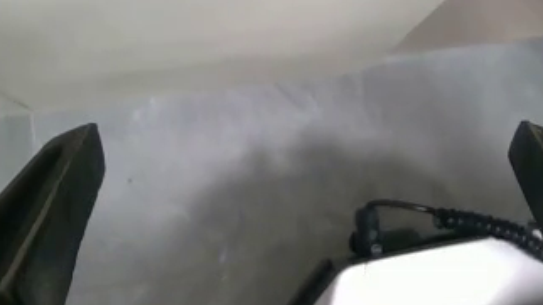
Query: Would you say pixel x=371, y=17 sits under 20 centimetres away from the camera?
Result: no
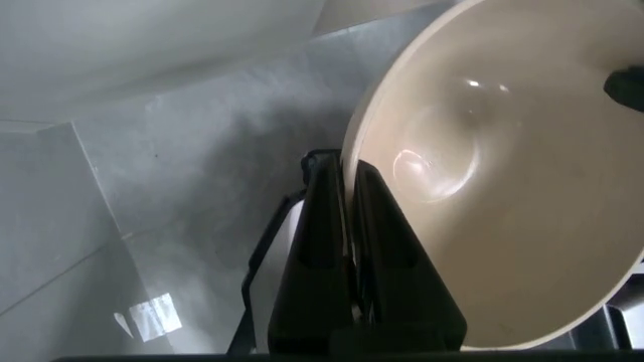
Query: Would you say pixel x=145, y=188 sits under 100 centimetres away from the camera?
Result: yes
